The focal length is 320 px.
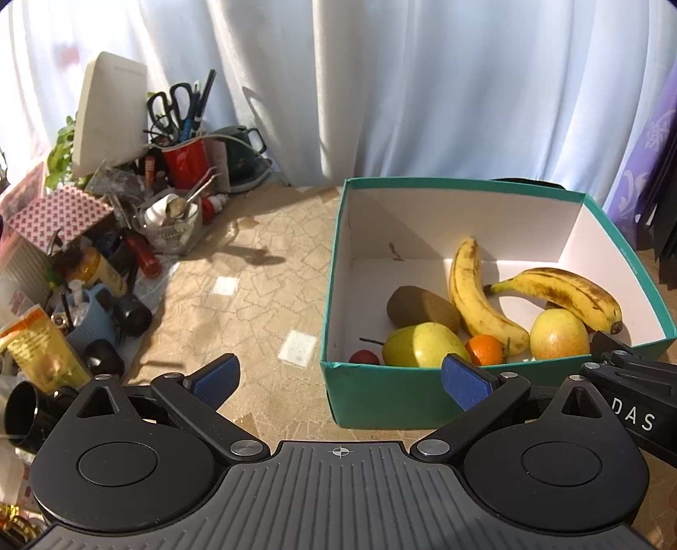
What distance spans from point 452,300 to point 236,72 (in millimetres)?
463

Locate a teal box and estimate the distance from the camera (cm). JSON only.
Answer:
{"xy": [381, 402], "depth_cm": 19.1}

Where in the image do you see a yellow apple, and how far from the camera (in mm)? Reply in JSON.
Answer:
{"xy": [559, 334], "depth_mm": 225}

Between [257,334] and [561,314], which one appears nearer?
[561,314]

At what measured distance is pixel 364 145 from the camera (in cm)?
54.8

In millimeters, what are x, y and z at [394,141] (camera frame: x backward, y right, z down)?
(-522, 99, -245)

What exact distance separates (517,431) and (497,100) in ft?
1.857

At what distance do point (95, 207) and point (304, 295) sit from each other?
1.215 feet

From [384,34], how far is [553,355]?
487 millimetres

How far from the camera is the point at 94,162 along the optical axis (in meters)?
0.345

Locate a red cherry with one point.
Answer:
(364, 356)

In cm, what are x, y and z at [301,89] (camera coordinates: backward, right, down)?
(-44.6, -6.0, -30.8)

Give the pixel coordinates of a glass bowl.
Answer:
(172, 220)

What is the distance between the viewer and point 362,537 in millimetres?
38

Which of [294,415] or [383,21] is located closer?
[294,415]

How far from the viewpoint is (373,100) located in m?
0.478

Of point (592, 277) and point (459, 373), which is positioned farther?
point (592, 277)

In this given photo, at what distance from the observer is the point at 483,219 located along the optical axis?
12.69 inches

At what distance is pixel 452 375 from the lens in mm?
120

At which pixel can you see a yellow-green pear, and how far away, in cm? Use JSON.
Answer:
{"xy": [419, 347], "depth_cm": 22.7}

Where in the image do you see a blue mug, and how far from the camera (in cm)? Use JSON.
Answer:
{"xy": [91, 315], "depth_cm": 29.1}

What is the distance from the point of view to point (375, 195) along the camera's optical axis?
0.317 metres

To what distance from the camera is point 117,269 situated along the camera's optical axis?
41.0cm
